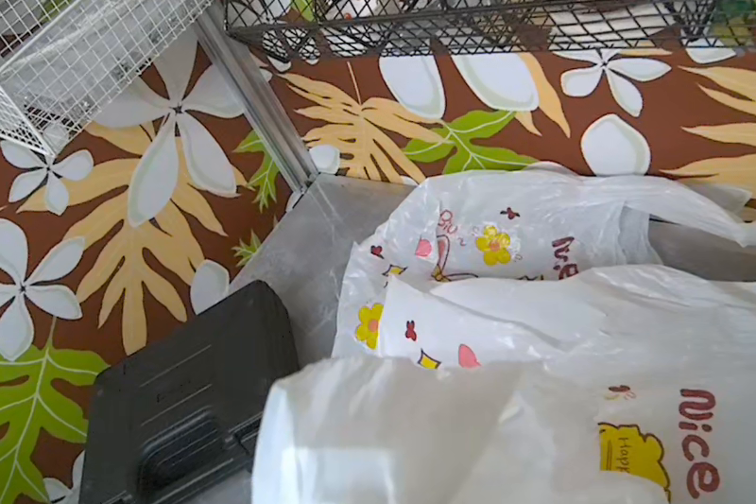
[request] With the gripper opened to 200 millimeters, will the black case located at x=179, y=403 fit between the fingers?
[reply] no
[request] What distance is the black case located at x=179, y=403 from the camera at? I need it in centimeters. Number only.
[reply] 63.7
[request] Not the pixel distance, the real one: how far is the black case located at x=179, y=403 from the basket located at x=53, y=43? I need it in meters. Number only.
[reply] 0.337
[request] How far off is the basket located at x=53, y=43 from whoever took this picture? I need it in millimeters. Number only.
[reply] 550
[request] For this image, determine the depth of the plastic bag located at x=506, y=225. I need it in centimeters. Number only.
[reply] 63.2
